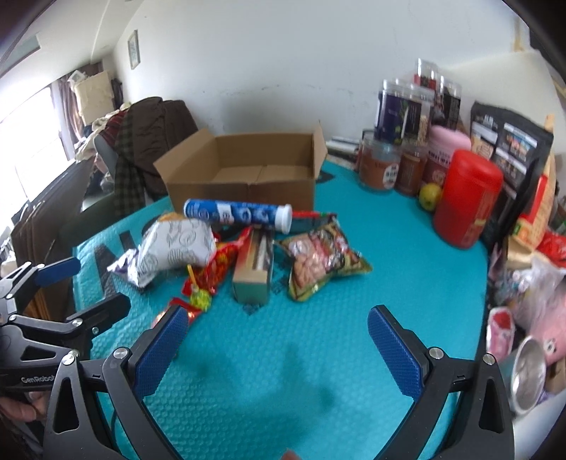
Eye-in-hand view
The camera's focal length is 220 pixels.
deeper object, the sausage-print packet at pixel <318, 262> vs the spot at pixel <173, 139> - the spot at pixel <173, 139>
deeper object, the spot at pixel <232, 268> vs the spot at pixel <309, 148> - the spot at pixel <309, 148>
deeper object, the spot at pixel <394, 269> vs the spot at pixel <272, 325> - the spot at pixel <394, 269>
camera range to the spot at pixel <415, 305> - 8.7 inches
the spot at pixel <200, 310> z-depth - 8.6 inches
